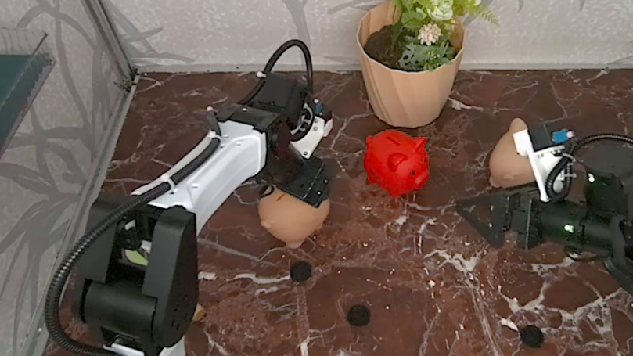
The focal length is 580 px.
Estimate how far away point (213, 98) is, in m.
1.184
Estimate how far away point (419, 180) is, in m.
0.985
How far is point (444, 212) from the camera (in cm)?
101.4
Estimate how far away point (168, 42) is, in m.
1.215
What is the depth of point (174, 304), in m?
0.505
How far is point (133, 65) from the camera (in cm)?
125.2
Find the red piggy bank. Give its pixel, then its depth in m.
(395, 163), 0.956 m
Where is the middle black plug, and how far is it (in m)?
(358, 315), 0.899 m
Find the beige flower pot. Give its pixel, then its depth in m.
(411, 72), 0.977 m
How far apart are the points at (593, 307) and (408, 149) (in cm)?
38.2
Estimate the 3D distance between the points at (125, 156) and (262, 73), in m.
0.474
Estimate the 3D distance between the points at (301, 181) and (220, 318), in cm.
25.5
